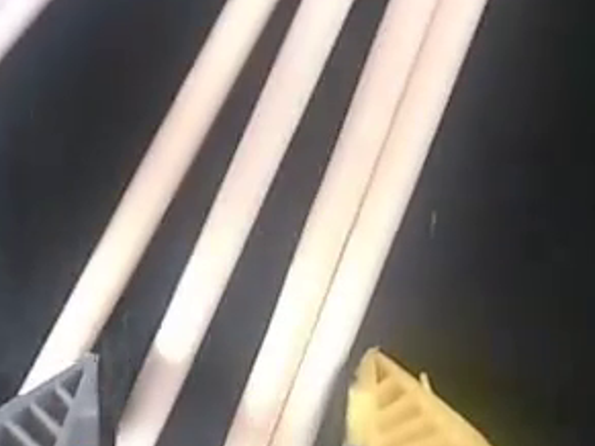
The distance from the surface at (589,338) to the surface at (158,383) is 0.060m.
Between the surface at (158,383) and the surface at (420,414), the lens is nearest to the surface at (420,414).
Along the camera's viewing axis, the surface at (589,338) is 0.129m out.
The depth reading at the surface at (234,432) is 0.131m.
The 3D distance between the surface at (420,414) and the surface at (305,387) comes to 0.022m.
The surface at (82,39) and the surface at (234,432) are 0.060m apart.
